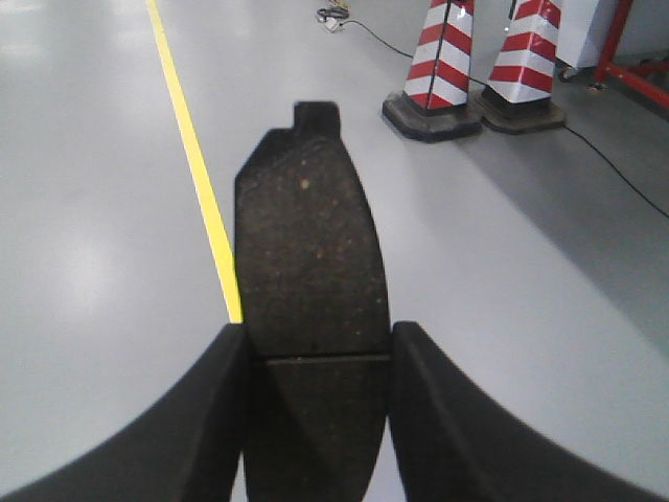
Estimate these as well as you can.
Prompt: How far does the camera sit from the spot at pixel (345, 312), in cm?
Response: 12.0 cm.

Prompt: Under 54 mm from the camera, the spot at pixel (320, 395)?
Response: Nope.

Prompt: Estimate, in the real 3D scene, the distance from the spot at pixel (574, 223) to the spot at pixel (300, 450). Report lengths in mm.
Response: 1845 mm.

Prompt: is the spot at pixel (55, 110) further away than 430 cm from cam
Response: Nope.

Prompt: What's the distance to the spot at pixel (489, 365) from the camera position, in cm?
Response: 130.0 cm.

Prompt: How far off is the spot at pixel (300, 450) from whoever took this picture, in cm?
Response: 12.4 cm.

